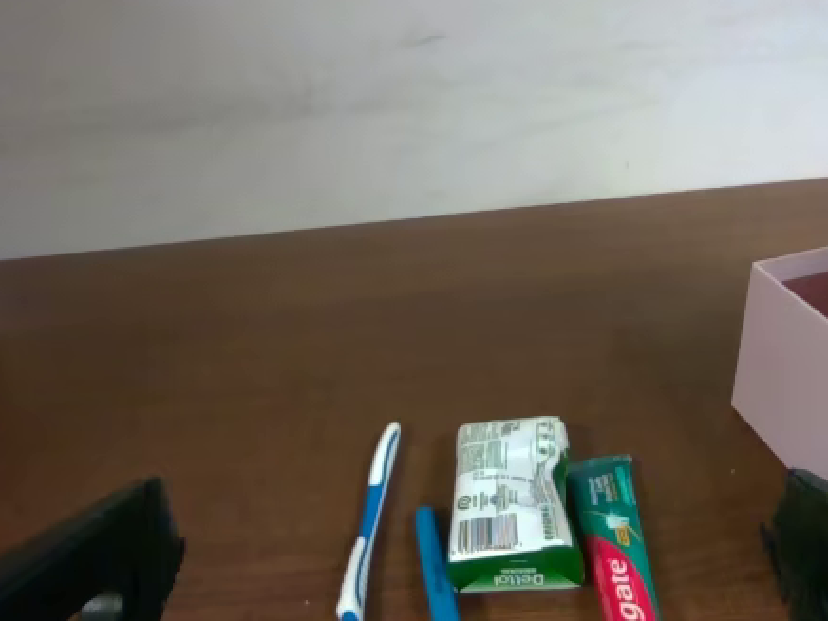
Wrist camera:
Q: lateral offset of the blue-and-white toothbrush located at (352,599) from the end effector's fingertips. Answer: left by 0.052 m
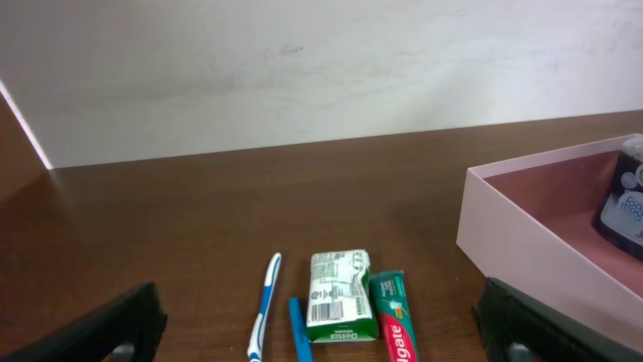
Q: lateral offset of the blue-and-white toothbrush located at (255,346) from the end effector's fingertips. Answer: left by 0.052 m
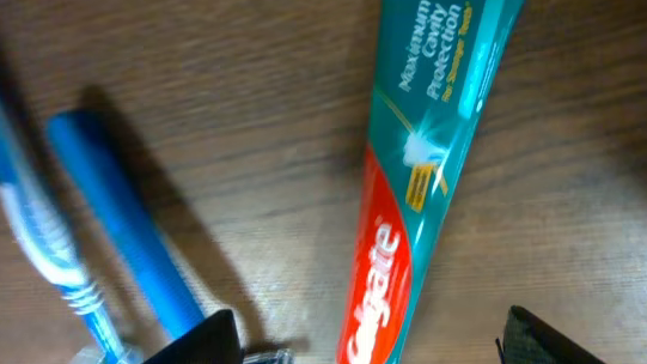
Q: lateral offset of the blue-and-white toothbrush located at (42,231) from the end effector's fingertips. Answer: left by 0.110 m
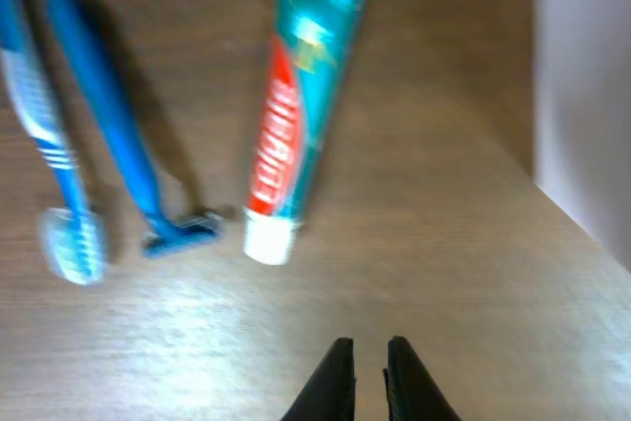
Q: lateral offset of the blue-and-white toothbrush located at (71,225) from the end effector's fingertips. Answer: left by 0.145 m
